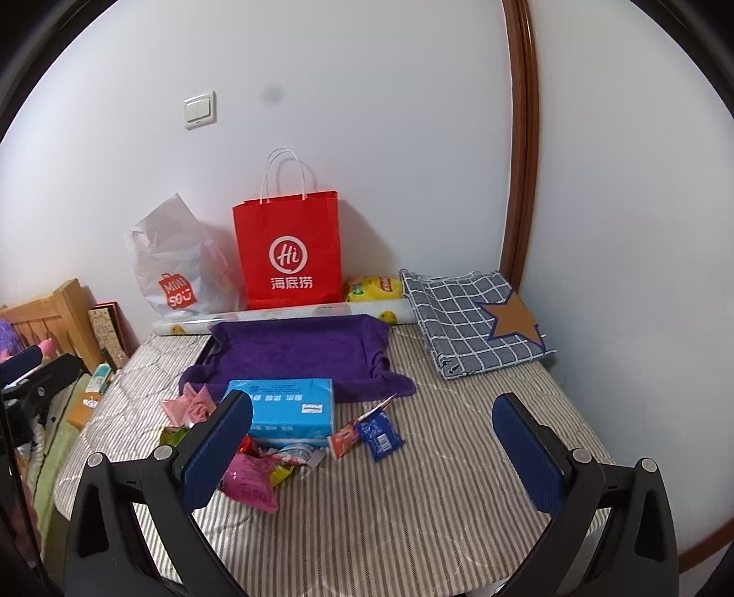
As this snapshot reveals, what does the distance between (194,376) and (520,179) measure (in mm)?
839

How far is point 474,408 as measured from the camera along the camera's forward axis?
40.3cm

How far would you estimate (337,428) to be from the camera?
14.79 inches

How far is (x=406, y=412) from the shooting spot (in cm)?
40.3

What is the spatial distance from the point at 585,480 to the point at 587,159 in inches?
23.86

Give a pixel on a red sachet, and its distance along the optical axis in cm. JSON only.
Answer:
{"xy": [344, 439], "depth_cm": 33.2}

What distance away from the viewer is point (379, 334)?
55.6 centimetres

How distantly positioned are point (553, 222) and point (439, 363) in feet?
1.41

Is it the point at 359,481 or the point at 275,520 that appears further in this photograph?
the point at 359,481

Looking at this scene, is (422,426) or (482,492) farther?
(422,426)

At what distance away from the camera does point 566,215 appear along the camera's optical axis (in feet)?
1.60

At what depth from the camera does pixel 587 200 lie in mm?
410

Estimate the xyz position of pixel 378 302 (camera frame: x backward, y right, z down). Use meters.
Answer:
(-0.621, 0.011, -0.023)

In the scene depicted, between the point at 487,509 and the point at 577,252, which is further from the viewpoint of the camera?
the point at 577,252

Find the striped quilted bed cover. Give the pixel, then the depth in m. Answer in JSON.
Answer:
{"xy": [413, 505], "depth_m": 0.268}

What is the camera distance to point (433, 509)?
262mm

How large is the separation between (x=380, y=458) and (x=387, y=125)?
650 millimetres

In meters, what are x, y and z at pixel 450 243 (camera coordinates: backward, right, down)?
(-0.716, 0.205, -0.184)

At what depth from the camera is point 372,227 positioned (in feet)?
2.21

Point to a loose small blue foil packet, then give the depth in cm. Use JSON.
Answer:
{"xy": [380, 434], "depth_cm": 34.0}
